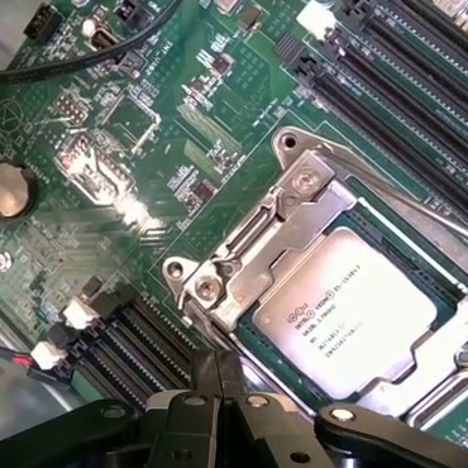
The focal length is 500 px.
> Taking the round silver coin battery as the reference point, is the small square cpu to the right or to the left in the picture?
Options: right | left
right
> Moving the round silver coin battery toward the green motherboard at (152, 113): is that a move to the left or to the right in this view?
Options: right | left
right
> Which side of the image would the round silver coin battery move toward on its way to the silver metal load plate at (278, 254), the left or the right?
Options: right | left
right
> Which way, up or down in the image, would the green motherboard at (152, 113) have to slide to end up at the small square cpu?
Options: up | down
down
